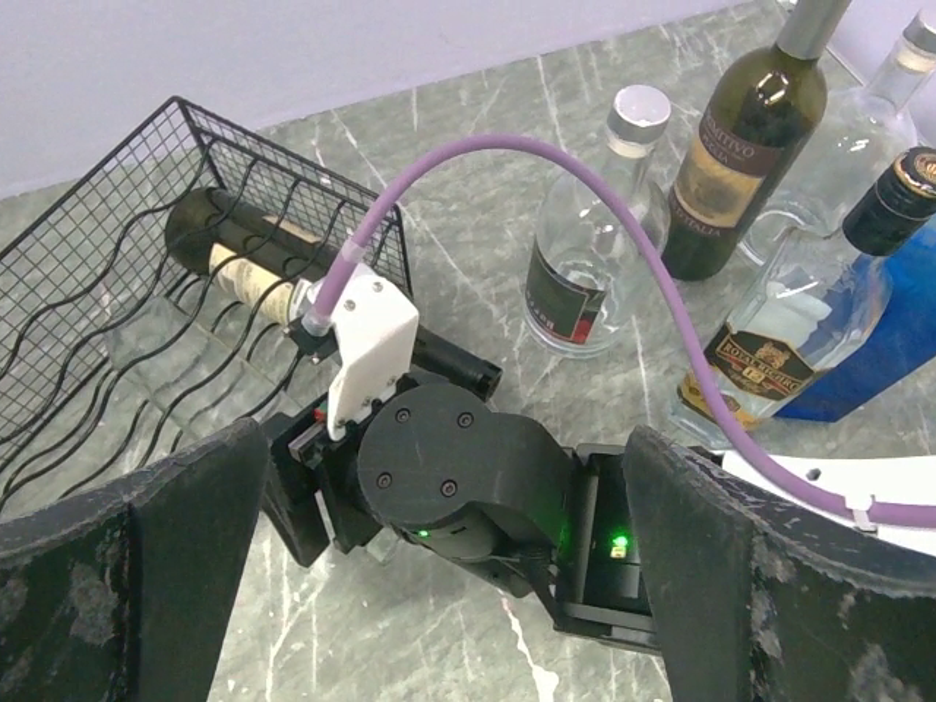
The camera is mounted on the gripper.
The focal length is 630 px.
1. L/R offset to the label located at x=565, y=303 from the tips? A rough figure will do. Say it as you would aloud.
Right by seven centimetres.
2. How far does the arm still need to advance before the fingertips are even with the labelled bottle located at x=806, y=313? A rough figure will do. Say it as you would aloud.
Fifteen centimetres.
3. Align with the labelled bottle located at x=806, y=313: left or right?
Right.
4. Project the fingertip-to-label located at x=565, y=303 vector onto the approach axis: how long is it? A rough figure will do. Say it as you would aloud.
Twenty-five centimetres.
